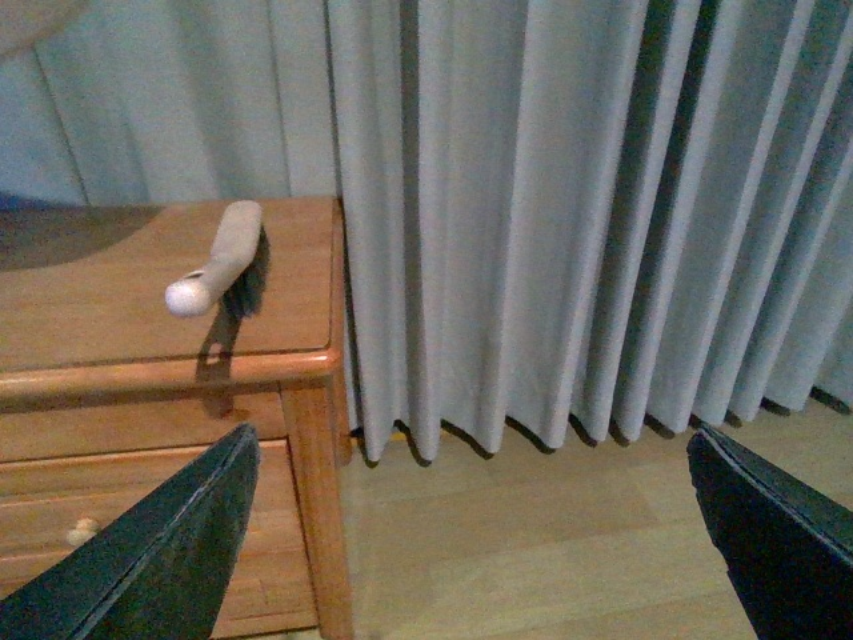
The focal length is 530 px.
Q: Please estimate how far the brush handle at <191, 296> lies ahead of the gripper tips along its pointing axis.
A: 25.6 cm.
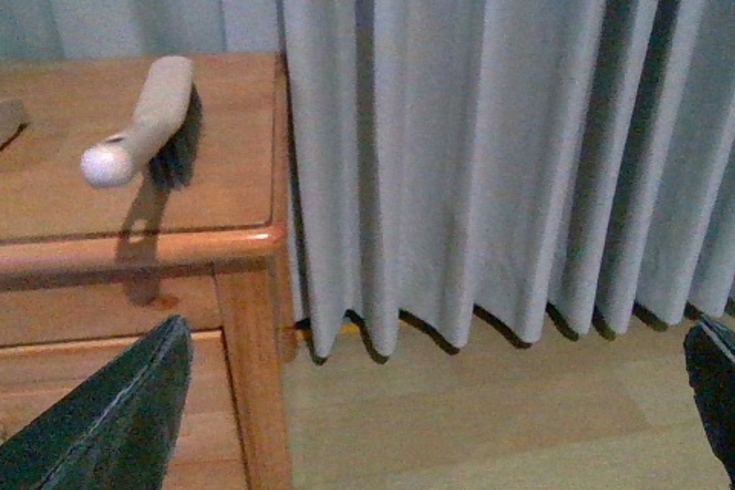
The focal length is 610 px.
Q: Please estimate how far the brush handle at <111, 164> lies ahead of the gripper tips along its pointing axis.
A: 25.4 cm.
